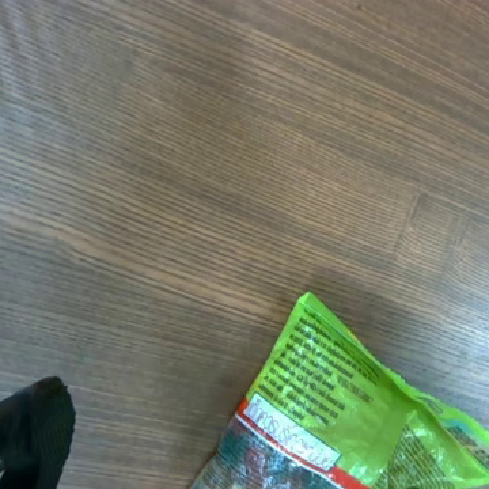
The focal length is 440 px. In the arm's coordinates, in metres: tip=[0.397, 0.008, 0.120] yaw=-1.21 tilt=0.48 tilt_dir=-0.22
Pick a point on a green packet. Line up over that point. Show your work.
Green packet: at (333, 427)
Spot straight below the gripper: (217, 295)
Error right in the picture: about 0.050 m
Error up in the picture: about -0.060 m
Picture right, in the arm's axes = (cos(yaw), sin(yaw)) = (cos(-1.21), sin(-1.21)) = (0.353, -0.936)
Picture up, in the arm's axes = (-sin(yaw), cos(yaw)) = (0.936, 0.353)
Move = error right * picture right + error up * picture up = 0.050 * (0.353, -0.936) + (-0.060) * (0.936, 0.353) = (-0.039, -0.068) m
Target = tip + move = (0.397, 0.008) + (-0.039, -0.068) = (0.358, -0.060) m
Distance to move = sqrt((-0.039)^2 + (-0.068)^2) = 0.078 m
Lined up already (within 0.02 m)? 0.078 >= 0.02, so no
